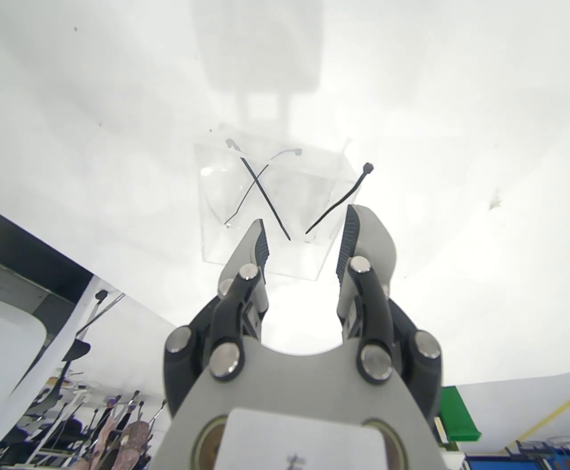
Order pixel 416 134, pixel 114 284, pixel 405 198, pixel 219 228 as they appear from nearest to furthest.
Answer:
pixel 416 134, pixel 405 198, pixel 219 228, pixel 114 284

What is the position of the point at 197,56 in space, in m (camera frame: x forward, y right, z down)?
(0.115, -0.061, -0.094)

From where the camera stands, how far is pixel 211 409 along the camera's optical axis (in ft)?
0.162

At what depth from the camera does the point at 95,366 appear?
6.990 ft

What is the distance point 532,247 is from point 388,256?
19.7cm

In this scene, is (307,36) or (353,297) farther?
(307,36)

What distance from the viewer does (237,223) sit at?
18.5 centimetres

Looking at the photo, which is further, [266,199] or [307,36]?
[266,199]

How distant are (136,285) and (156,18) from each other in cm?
26.3

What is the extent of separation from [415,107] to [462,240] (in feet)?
0.429

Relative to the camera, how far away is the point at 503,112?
0.123 metres

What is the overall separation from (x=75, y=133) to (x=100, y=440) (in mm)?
4048

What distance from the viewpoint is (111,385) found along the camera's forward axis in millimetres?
2472

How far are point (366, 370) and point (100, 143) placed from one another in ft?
0.695

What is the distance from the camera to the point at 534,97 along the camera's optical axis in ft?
0.387

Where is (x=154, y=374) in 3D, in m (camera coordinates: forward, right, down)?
(2.215, -1.641, 1.720)

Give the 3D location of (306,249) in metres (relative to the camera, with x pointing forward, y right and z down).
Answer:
(0.200, 0.005, 0.029)

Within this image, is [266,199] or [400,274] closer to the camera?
[266,199]

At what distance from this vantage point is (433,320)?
10.25 inches

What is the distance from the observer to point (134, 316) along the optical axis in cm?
154.2

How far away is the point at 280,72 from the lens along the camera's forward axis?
11.8 cm

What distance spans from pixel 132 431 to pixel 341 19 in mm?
4179

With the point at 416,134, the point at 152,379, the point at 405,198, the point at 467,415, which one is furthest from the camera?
the point at 152,379
